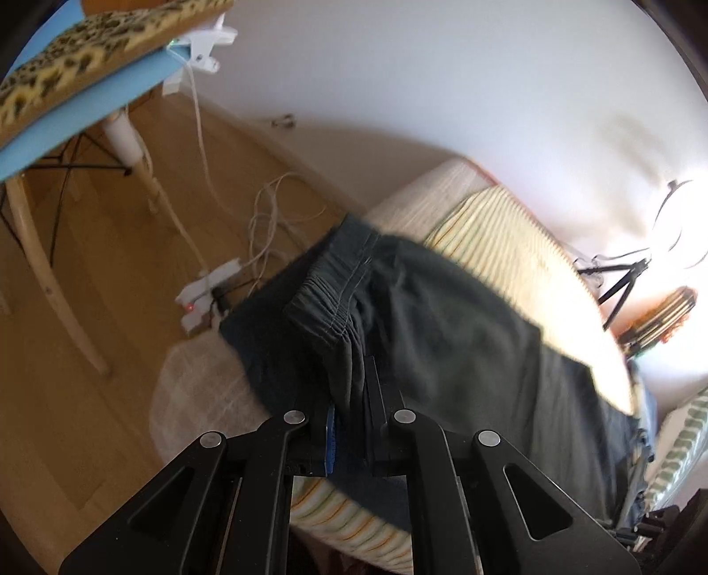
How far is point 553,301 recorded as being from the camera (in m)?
0.291

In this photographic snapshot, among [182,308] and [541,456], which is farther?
[182,308]

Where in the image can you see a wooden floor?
(55,413)

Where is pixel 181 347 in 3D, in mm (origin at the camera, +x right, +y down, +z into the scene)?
(-91, 29, 124)

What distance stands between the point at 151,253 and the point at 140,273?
0.050 m

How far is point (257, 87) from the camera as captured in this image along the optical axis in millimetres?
618

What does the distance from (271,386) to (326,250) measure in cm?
7.5

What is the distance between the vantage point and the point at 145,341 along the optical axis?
1.238 feet

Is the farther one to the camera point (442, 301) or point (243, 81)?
point (243, 81)

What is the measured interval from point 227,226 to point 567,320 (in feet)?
2.157

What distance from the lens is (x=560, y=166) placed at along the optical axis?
1.295 ft

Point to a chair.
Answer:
(66, 115)

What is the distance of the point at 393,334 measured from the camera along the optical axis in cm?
13.4

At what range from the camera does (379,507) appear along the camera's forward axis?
9.7cm

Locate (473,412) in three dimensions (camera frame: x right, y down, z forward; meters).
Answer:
(0.073, 0.071, 0.141)

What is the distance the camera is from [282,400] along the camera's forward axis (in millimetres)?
106

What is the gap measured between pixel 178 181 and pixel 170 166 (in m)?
0.076

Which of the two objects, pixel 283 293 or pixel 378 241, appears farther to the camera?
pixel 378 241

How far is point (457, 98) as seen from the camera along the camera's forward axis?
43.0 cm

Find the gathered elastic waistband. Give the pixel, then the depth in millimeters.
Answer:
(327,300), 120 millimeters
